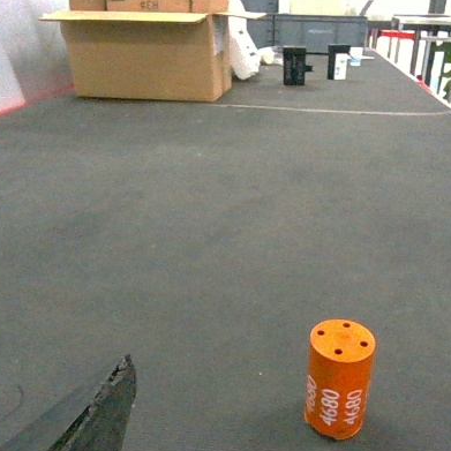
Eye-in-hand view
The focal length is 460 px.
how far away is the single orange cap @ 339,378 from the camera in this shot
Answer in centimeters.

30.8 cm

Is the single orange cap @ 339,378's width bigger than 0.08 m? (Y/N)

N

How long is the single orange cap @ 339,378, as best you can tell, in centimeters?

8.8 cm

